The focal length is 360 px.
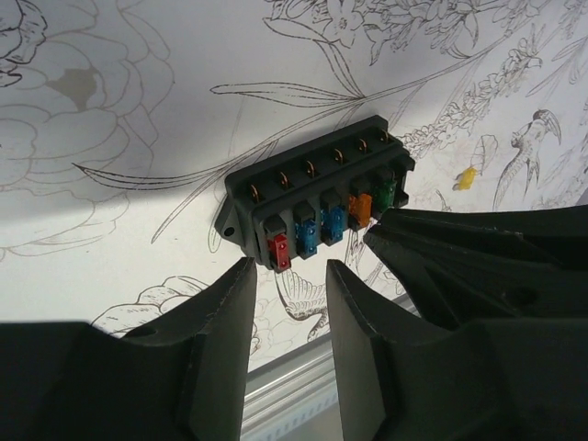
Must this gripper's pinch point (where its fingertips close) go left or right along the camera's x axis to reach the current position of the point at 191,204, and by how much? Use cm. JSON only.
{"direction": "left", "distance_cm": 4.0}

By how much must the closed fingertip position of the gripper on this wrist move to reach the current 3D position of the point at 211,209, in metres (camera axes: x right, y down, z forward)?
(-0.033, -0.024, 0.021)

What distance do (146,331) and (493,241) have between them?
12.8 cm

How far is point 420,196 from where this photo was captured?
274 millimetres

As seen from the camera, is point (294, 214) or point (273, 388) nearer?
point (294, 214)

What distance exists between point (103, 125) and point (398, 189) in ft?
0.46

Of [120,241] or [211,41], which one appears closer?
[211,41]

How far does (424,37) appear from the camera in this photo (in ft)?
0.60

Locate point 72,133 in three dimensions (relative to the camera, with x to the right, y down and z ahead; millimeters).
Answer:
(-75, -30, 120)

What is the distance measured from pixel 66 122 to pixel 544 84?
12.94 inches

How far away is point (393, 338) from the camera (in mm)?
66

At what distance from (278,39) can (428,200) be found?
19.2cm

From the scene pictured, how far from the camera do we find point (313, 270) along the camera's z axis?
0.820ft

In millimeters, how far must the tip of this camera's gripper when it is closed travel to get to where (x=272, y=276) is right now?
79

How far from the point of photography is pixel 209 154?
15.3cm

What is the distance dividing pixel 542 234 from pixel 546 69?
0.712 feet

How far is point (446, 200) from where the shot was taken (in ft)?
1.00

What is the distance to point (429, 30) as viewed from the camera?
0.18m

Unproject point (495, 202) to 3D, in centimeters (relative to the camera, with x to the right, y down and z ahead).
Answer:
(20.7, -2.0, 36.8)

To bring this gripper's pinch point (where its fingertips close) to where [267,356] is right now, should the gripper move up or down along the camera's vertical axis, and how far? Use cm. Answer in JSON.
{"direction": "down", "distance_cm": 8.9}

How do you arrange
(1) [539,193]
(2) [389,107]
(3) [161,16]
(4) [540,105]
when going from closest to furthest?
1. (3) [161,16]
2. (2) [389,107]
3. (4) [540,105]
4. (1) [539,193]

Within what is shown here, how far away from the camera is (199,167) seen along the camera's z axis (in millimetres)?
154

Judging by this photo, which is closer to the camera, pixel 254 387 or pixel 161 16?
pixel 161 16

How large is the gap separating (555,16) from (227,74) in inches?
9.34

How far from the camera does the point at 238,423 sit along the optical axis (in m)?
0.11

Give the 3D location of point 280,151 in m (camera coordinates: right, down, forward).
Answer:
(-0.007, -0.034, 0.174)

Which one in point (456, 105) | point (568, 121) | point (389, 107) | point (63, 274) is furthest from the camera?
point (568, 121)
